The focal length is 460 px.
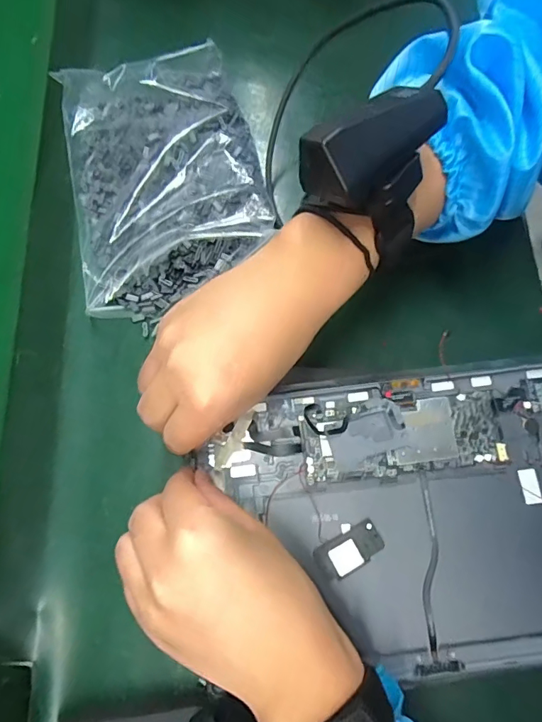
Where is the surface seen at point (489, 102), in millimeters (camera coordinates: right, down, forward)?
(112, -133, 233)

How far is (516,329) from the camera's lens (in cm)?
33.1

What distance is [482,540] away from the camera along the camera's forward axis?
0.272 m

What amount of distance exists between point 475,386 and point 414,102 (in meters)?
0.176

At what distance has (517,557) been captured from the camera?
10.58 inches

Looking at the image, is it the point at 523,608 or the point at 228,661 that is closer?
the point at 228,661

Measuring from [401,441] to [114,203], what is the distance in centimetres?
27.6

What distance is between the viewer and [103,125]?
0.370 metres

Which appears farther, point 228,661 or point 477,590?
point 477,590

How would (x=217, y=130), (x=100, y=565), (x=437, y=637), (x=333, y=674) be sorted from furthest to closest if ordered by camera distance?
(x=217, y=130)
(x=100, y=565)
(x=437, y=637)
(x=333, y=674)

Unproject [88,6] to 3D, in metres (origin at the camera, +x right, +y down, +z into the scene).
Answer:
(-0.167, -0.324, 0.415)

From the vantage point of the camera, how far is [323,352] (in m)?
0.327

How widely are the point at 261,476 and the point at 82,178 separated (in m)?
0.273

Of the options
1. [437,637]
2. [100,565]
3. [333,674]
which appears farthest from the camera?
[100,565]

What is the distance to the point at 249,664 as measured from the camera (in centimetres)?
19.5

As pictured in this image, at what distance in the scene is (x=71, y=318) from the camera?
13.26 inches

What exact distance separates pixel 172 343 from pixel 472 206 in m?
0.188

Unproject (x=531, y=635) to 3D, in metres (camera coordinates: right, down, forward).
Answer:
(0.146, 0.154, 0.255)

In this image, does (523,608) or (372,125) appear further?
(523,608)

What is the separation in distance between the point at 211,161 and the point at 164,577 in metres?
0.294

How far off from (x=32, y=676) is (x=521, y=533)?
306 mm

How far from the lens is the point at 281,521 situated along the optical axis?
27.5cm

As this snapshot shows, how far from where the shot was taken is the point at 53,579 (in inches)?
11.21
